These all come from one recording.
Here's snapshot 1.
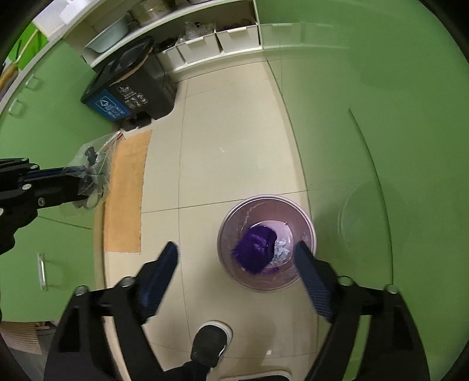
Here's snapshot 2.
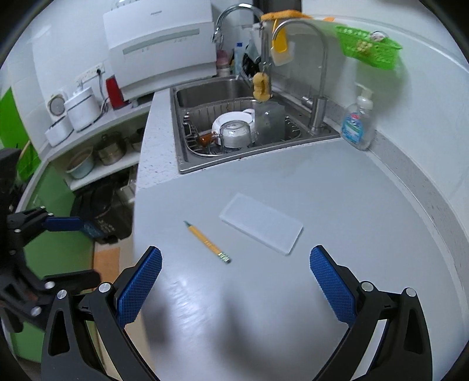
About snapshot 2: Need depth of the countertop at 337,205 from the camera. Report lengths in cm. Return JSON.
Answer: {"value_cm": 25.3}
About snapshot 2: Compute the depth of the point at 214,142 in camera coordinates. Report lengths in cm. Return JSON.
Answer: {"value_cm": 46.5}
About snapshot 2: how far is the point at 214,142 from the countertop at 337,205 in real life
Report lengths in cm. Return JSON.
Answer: {"value_cm": 34.4}
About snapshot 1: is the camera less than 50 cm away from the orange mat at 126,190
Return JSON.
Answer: {"value": false}
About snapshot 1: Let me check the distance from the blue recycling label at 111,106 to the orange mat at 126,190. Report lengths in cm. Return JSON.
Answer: {"value_cm": 43.2}
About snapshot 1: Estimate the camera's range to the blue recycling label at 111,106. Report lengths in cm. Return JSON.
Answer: {"value_cm": 62.7}
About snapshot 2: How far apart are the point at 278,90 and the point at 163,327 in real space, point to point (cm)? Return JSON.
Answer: {"value_cm": 80.0}
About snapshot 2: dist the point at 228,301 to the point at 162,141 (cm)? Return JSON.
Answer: {"value_cm": 39.0}
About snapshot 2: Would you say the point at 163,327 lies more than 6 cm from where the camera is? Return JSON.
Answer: {"value": true}
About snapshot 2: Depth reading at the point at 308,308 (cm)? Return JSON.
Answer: {"value_cm": 16.5}
